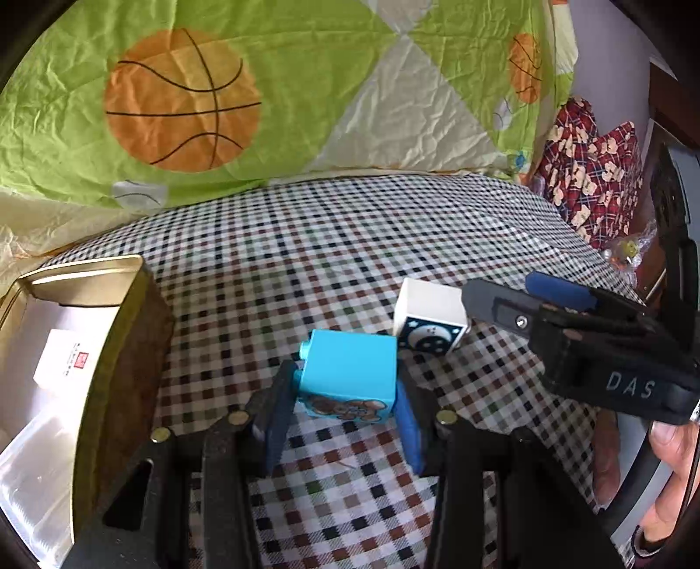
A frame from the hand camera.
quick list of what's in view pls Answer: Two blocks, checked cloth, basketball-print fabric, open tin, black grippers, part of a hand
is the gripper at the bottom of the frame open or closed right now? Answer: It's partly open, with its jaws closed around a block.
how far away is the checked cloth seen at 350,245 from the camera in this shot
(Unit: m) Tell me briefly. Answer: 0.227 metres.
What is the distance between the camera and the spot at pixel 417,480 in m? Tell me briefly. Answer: Looks like 0.105 metres.
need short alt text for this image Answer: Gripper holding a block over checked fabric
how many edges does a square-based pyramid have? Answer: Eight edges
